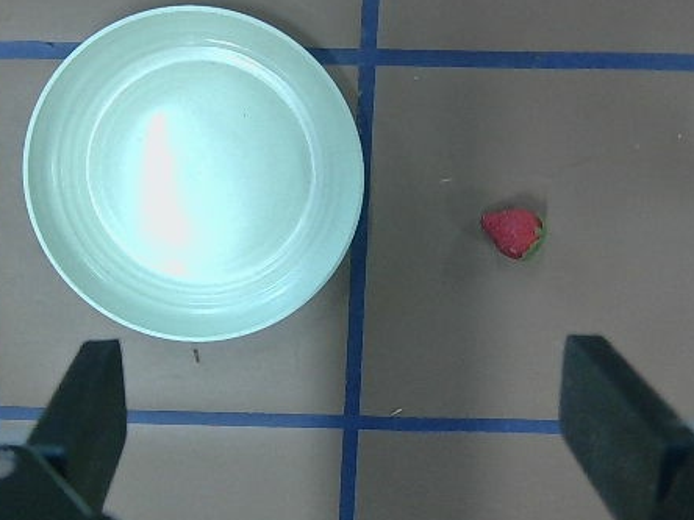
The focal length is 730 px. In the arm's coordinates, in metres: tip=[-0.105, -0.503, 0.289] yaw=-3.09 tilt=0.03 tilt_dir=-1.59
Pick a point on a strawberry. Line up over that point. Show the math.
Strawberry: at (515, 228)
Going straight down, the gripper lands at: (318, 162)
Error right in the image: about 0.114 m
Error up in the image: about -0.039 m
Image right, in the arm's axes = (cos(yaw), sin(yaw)) = (cos(-3.09), sin(-3.09)) = (-0.999, -0.052)
Image up, in the arm's axes = (-sin(yaw), cos(yaw)) = (0.052, -0.999)
Move = error right * image right + error up * image up = 0.114 * (-0.999, -0.052) + (-0.039) * (0.052, -0.999) = (-0.116, 0.033) m
Target = tip + move = (-0.105, -0.503) + (-0.116, 0.033) = (-0.221, -0.470) m
Distance to move = sqrt((-0.116)^2 + 0.033^2) = 0.121 m
Lined up to begin with (within 0.02 m)? 0.121 >= 0.02, so no
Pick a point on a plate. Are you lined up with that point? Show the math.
Plate: at (194, 161)
Going straight down, the gripper lands at: (318, 162)
Error right in the image: about -0.074 m
Error up in the image: about 0.001 m
Image right, in the arm's axes = (cos(yaw), sin(yaw)) = (cos(-3.09), sin(-3.09)) = (-0.999, -0.052)
Image up, in the arm's axes = (-sin(yaw), cos(yaw)) = (0.052, -0.999)
Move = error right * image right + error up * image up = -0.074 * (-0.999, -0.052) + 0.001 * (0.052, -0.999) = (0.074, 0.003) m
Target = tip + move = (-0.105, -0.503) + (0.074, 0.003) = (-0.031, -0.500) m
Distance to move = sqrt(0.074^2 + 0.003^2) = 0.074 m
Lined up (within 0.02 m)? 0.074 >= 0.02, so no
